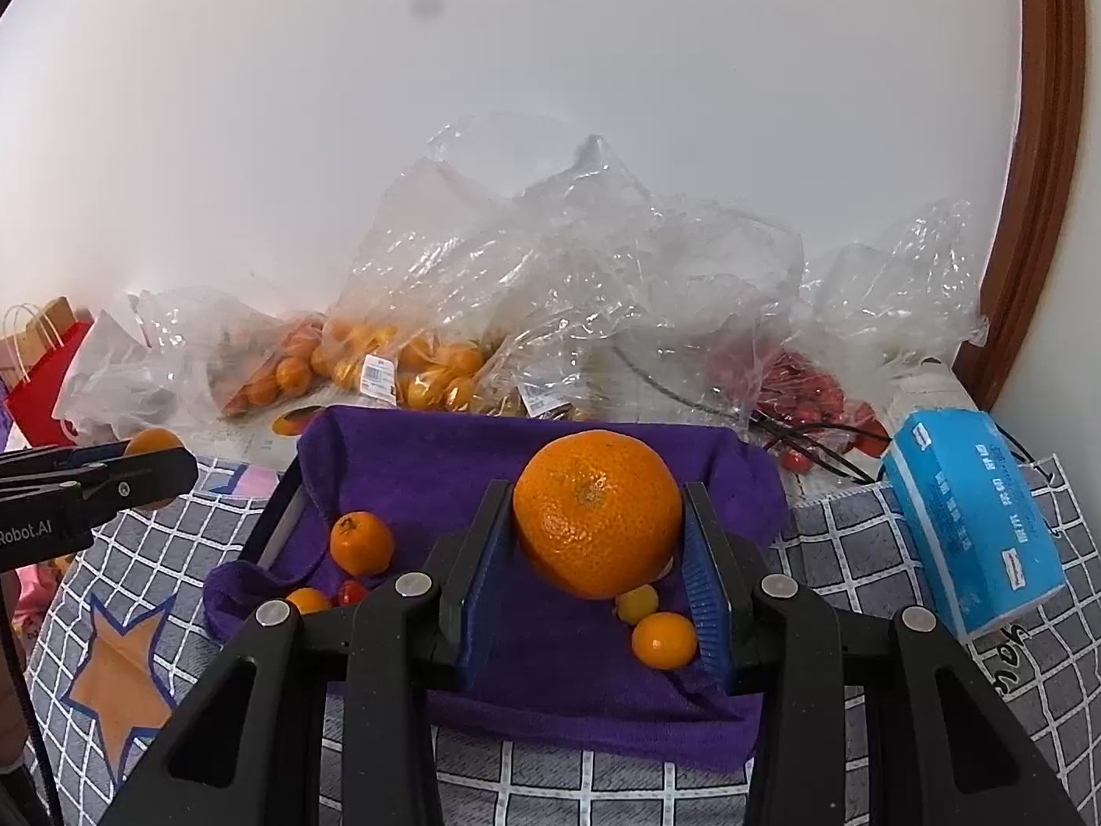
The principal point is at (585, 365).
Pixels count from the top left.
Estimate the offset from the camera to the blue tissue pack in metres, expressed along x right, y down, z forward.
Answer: (0.223, 0.097, 0.198)
